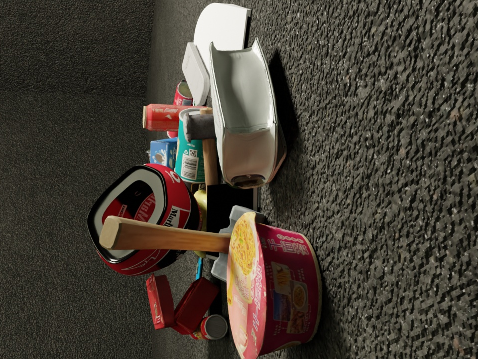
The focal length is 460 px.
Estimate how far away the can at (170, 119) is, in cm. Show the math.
Opposite edges: (145, 105), (204, 108)
Real size parallel to the image plane: about 14.8 cm
Apparent size = sqrt((204 - 145)^2 + (108 - 105)^2) = 59 px
Depth = focal length * real size / apparent size = 460 * 14.8 / 59 = 115.4 cm
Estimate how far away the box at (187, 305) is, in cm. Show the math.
Opposite edges: (147, 292), (218, 292)
Real size parallel to the image plane: about 16.6 cm
Apparent size = 218 - 147 = 71 px
Depth = focal length * real size / apparent size = 460 * 16.6 / 71 = 107.5 cm
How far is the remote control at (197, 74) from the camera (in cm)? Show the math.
Opposite edges: (186, 45), (205, 103)
Real size parallel to the image plane: about 13.9 cm
Apparent size = sqrt((205 - 186)^2 + (103 - 45)^2) = 61 px
Depth = focal length * real size / apparent size = 460 * 13.9 / 61 = 104.8 cm
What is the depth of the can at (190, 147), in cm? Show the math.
Opposite edges: (193, 108), (197, 183)
Real size parallel to the image plane: about 17.3 cm
Apparent size = sqrt((197 - 193)^2 + (183 - 108)^2) = 75 px
Depth = focal length * real size / apparent size = 460 * 17.3 / 75 = 106.1 cm
